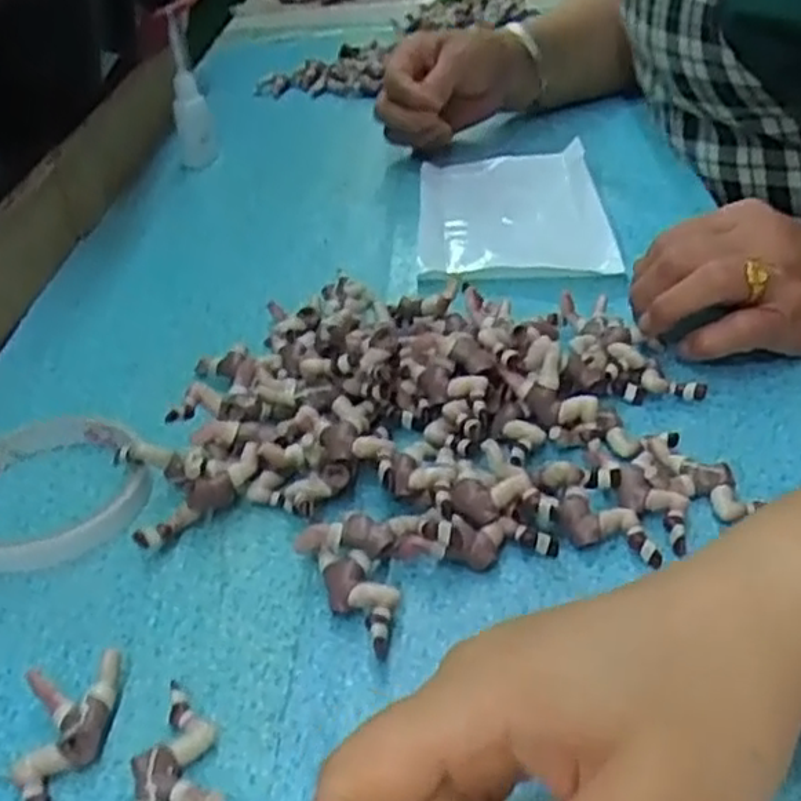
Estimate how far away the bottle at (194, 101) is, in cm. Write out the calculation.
Endpoints: (172, 12), (200, 169)
Actual size ≈ 12.5 cm
Size in pixels = √((200 − 172)² + (169 − 12)²) = 159 px
Focal length ≈ 880 px
Distance from the camera = focal length × actual size ÷ size in pixels = 880 × 12.5 ÷ 159 = 69.2 cm
